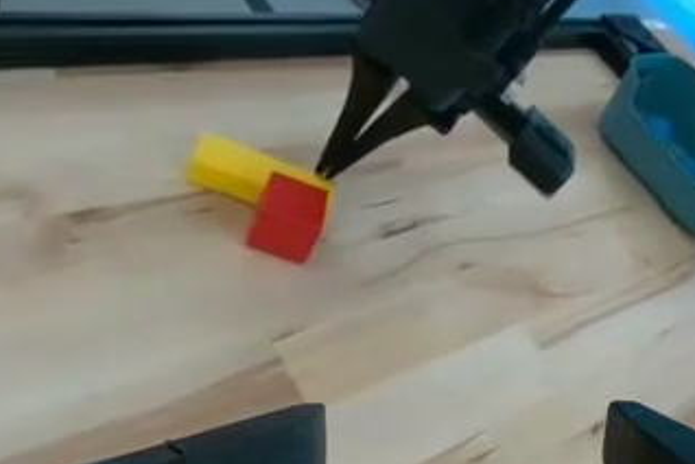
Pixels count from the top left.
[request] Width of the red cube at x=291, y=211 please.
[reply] 3.4cm.
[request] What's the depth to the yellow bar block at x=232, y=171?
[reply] 36.1cm.
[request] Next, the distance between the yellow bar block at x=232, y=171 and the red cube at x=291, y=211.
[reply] 4.2cm.
